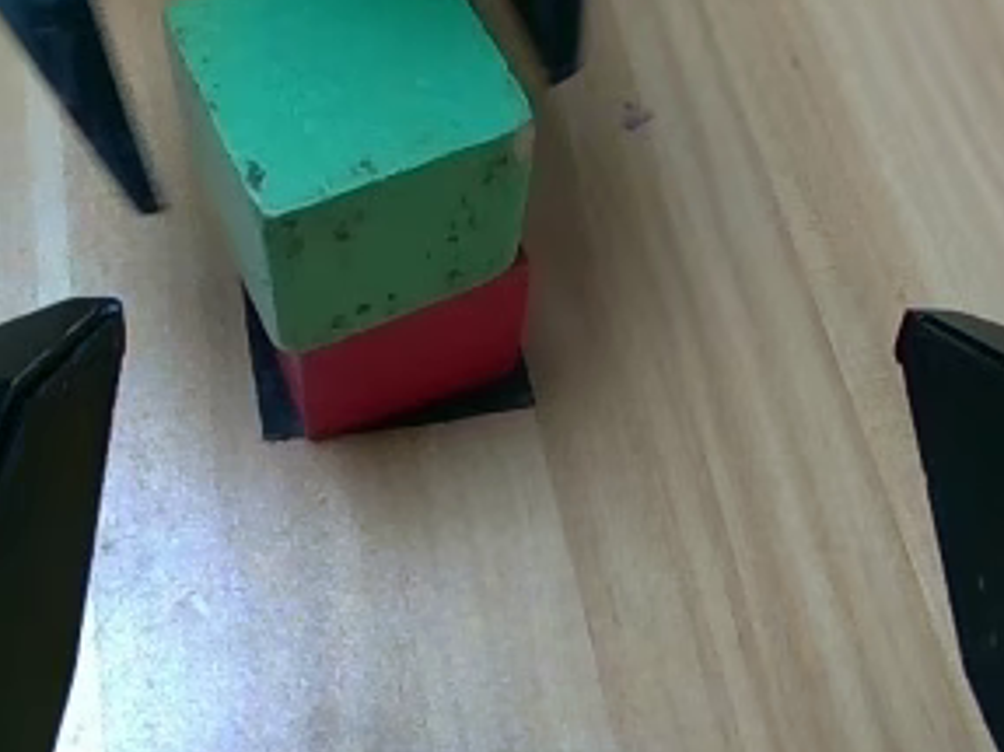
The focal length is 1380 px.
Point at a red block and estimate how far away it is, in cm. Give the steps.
Pixel: (397, 351)
Opposite edges: (296, 407), (525, 309)
Span in pixels = √((525 - 296)² + (407 - 309)²) = 249 px
True span ≈ 4.2 cm
Depth = focal length · true span / span in pixels = 1380 · 4.2 / 249 = 23.3 cm
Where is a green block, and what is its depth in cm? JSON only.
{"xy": [348, 117], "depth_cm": 19.3}
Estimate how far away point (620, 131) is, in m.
0.283
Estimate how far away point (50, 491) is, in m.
0.105
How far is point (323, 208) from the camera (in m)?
0.187
